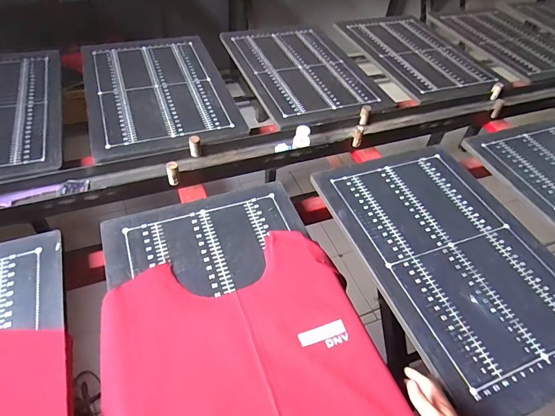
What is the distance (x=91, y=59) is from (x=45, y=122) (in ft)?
1.221

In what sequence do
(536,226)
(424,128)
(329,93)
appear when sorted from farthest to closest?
(329,93) > (424,128) > (536,226)

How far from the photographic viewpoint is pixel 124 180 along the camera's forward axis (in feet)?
2.776

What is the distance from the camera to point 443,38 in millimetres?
1585

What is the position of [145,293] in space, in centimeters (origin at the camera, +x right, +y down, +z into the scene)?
(-23.4, 15.2, 65.4)

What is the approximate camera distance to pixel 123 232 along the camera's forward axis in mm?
750

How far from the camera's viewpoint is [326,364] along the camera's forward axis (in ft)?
1.954

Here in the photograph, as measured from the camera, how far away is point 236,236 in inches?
30.28

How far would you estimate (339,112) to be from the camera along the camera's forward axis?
1090mm

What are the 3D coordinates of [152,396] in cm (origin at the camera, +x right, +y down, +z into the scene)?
(-18.6, 28.1, 54.6)

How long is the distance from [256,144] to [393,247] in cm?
42.9

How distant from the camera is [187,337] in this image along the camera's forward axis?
608 mm

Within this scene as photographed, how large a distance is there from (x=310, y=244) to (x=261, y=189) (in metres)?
0.198

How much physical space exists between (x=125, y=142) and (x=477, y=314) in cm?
89.4

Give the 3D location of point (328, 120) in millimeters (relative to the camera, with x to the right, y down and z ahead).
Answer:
(142, -244, 1025)

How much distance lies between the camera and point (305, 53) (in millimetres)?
1387

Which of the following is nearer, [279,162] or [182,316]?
[182,316]

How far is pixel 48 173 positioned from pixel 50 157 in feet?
0.290

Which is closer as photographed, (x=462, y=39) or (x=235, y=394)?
(x=235, y=394)

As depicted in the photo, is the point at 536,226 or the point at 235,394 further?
the point at 536,226

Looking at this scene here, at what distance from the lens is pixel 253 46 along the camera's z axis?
136.5 cm

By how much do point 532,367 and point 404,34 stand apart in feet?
4.655

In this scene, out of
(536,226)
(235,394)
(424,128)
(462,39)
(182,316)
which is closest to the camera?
(235,394)
